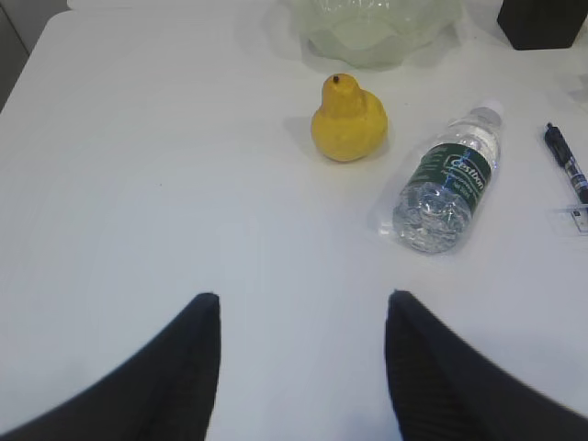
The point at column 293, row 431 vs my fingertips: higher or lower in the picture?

In the picture, the point at column 293, row 431 appears lower than the fingertips.

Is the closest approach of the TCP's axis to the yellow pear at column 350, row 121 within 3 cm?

No

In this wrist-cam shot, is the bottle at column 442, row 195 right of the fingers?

Yes

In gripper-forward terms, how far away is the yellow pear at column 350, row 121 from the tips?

I'd say 31.8 cm.

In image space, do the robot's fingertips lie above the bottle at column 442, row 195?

No.

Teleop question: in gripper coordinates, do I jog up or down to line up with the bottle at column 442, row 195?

Move down.

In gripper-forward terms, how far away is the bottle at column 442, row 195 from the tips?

Roughly 24.0 cm.

